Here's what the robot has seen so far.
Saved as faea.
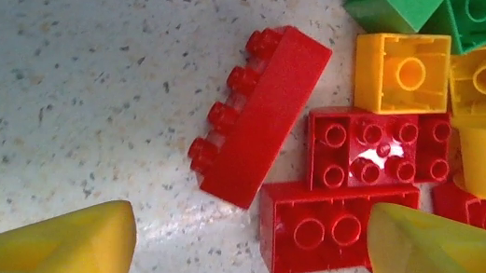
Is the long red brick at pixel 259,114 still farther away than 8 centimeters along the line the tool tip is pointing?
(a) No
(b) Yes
(a)
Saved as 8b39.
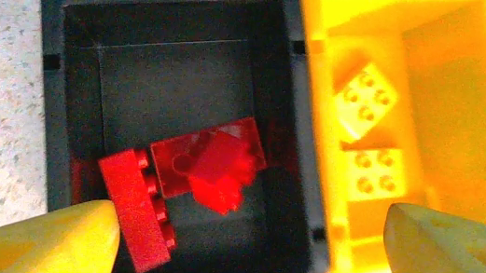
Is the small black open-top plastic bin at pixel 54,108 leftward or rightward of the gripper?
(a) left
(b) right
(a)
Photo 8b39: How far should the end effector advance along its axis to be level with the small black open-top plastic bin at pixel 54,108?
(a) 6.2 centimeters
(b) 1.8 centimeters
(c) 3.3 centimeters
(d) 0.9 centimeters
(a)
